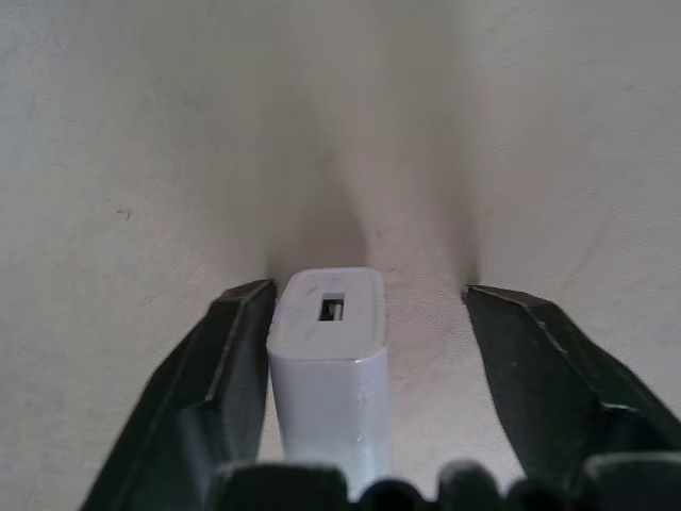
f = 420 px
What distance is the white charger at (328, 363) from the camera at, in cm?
around 7.5 centimetres
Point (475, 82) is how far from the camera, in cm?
around 8.8 centimetres
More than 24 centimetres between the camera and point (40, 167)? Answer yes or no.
no
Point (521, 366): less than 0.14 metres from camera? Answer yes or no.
yes
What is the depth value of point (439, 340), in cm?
around 11.0 centimetres
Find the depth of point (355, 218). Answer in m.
around 0.100 metres
